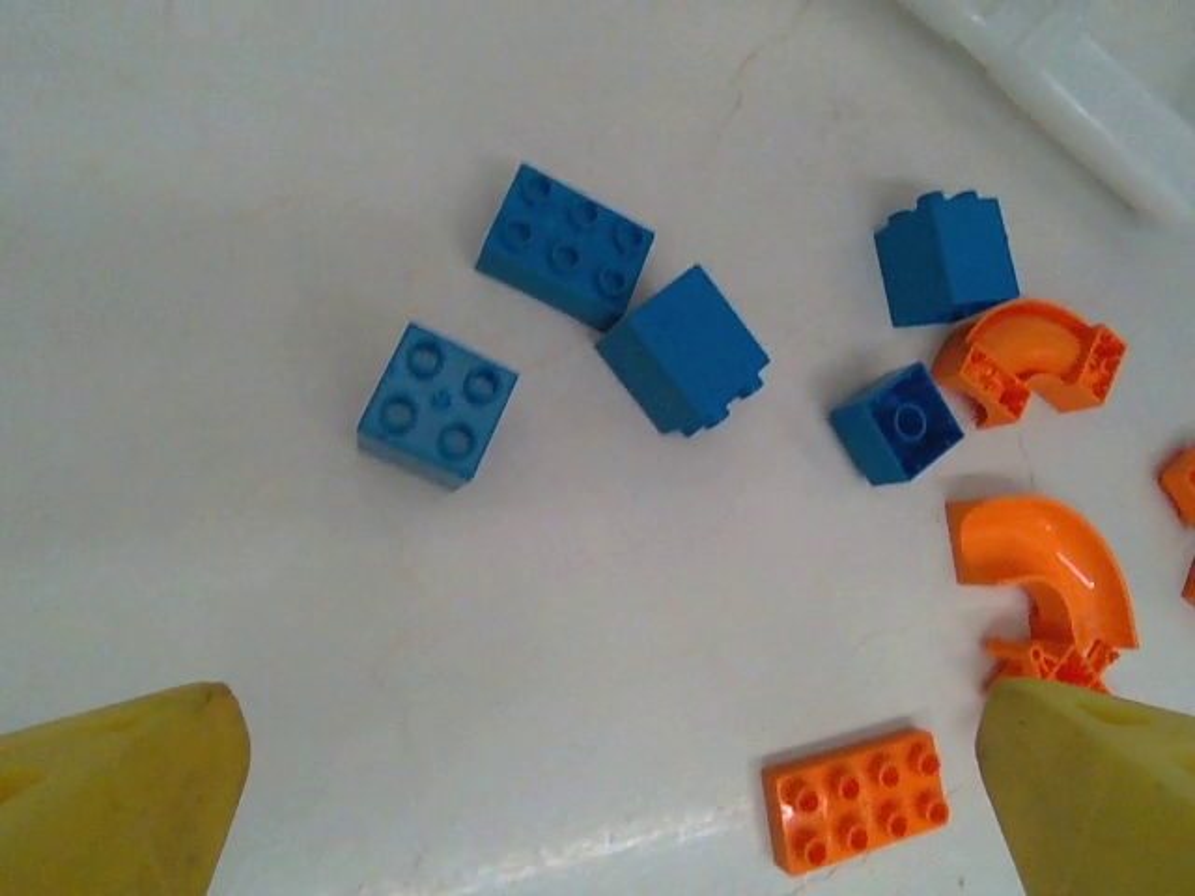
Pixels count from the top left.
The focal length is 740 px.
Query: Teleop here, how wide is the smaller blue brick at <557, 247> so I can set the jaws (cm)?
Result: I'd say 4.7 centimeters.
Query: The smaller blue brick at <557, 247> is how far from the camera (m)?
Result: The camera is 0.220 meters from the smaller blue brick at <557, 247>.
